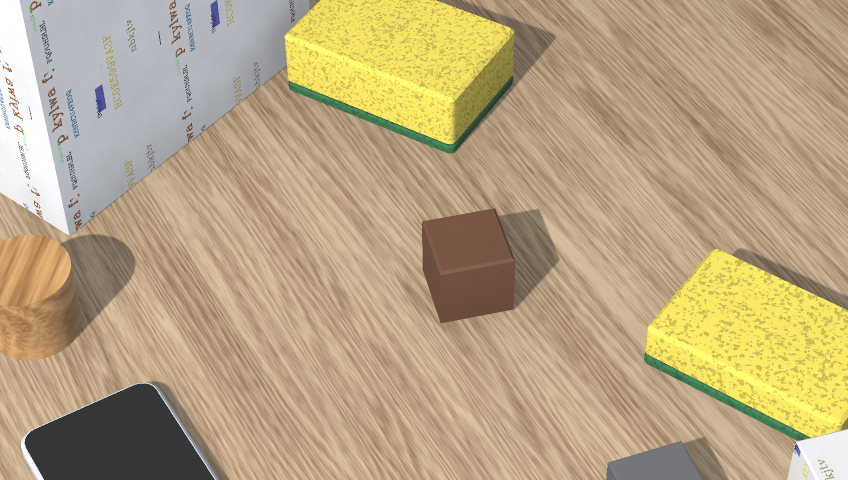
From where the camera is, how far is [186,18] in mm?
981

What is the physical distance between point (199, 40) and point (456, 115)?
0.144 meters

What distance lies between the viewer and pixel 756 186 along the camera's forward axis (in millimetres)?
1006

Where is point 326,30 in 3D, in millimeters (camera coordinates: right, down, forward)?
(-55, -117, 1038)

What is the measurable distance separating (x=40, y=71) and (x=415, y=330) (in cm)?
22.5

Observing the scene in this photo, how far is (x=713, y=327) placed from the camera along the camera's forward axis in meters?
0.901

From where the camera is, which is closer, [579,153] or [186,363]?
[186,363]

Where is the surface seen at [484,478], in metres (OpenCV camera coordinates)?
(0.028, 0.112, 0.872)

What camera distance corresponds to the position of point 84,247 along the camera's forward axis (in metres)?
0.979

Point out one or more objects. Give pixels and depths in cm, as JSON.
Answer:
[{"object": "block", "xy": [468, 265], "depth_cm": 91.5}, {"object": "sponge", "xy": [756, 346], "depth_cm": 89.2}]

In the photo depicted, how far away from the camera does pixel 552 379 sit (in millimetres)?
913

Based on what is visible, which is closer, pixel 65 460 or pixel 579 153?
pixel 65 460

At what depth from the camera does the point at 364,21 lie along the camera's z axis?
3.422 feet

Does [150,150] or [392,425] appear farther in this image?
[150,150]

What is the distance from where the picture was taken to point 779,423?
34.86 inches

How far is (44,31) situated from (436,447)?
0.275 meters

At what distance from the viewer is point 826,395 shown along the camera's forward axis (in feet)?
2.856

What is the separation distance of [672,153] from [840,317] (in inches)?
6.36
